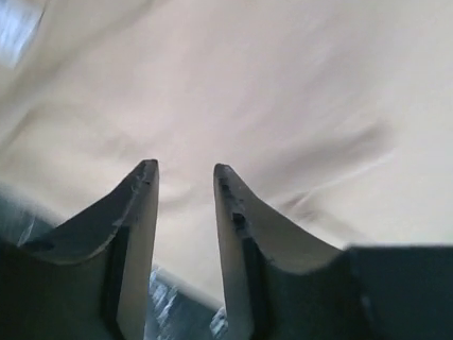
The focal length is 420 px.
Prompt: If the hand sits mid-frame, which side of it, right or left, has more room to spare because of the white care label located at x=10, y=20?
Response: Right

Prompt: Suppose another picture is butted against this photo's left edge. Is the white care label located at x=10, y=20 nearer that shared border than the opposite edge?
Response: Yes

